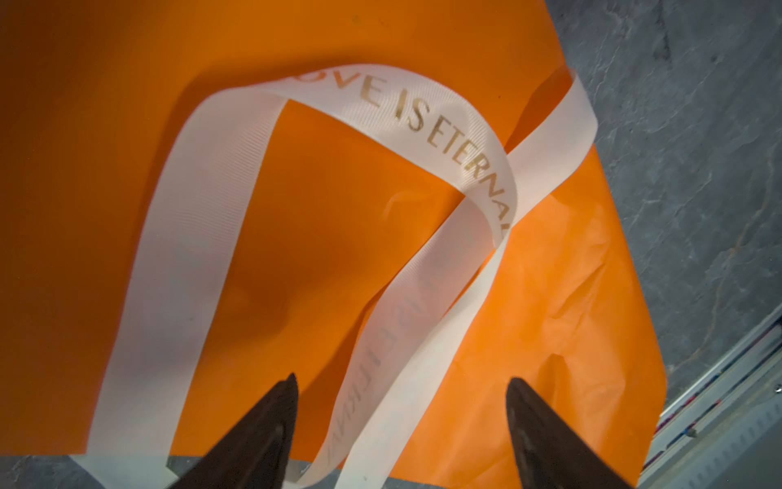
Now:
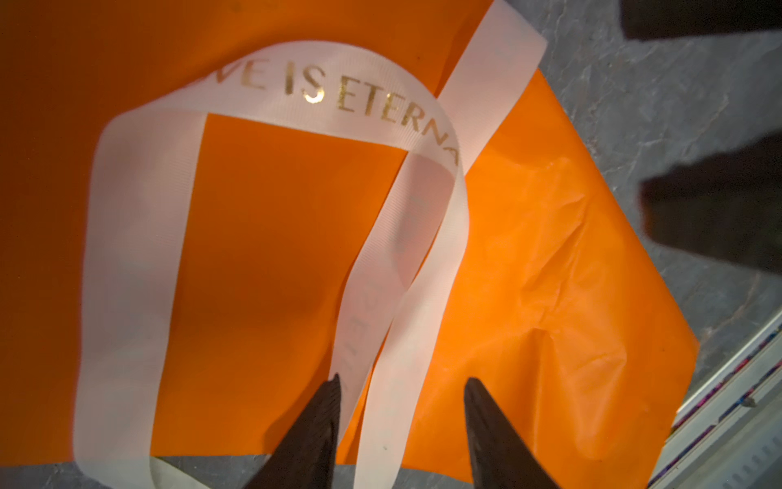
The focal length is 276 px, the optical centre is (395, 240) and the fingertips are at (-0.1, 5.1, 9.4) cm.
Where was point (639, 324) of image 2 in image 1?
[631, 356]
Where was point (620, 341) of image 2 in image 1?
[621, 371]
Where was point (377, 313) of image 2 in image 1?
[410, 328]
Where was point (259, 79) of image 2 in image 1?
[376, 96]
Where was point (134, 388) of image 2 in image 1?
[165, 373]
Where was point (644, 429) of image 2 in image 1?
[629, 451]
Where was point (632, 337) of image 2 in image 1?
[629, 368]
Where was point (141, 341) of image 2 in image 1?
[182, 322]
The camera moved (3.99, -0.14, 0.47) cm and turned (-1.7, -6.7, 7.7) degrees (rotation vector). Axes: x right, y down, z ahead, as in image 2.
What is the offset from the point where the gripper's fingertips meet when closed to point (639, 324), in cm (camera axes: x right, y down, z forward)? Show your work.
Match in image 1: (631, 356)
Lens distortion: small
Corrected for the turn = (631, 356) rotated by (1.7, 6.7, -7.7) degrees = (705, 322)
Shift in x = 705 - 639 = 66 px
Pixels from centre = 705 - 395 = 310 px
Depth = (focal length · move right - pixels from centre · move ahead) / shift = (276 · 3.99 - 310 · 0.47) / 66 = (1101.24 - 145.7) / 66 = 955.54 / 66 = 14.5 cm
Right of the camera ≈ 12.8 cm
Down from the camera ≈ 4.2 cm
From the fingertips = (right, down, depth) - fingertips = (12.8, 4.2, 14.5) - (-0.1, 5.1, 9.4) = (12.9, -0.9, 5.1) cm
Would closing now pinch that exact spot? no
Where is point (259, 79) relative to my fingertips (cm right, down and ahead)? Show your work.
Match in image 1: (376, 96)
Lens distortion: small
Corrected for the turn = (376, 96) rotated by (1.7, 6.7, -7.7) degrees = (388, 88)
Shift in x = 388 - 259 = 129 px
Pixels from centre = 388 - 395 = -7 px
Depth = (focal length · move right - pixels from centre · move ahead) / shift = (276 · 3.99 - (-7) · 0.47) / 129 = (1101.24 - (-3.29)) / 129 = 1104.53 / 129 = 8.6 cm
Right of the camera ≈ -4.2 cm
Down from the camera ≈ -4.7 cm
From the fingertips = (right, down, depth) - fingertips = (-4.2, -4.7, 8.6) - (-0.1, 5.1, 9.4) = (-4.1, -9.8, -0.8) cm
Would closing now pinch that exact spot? no
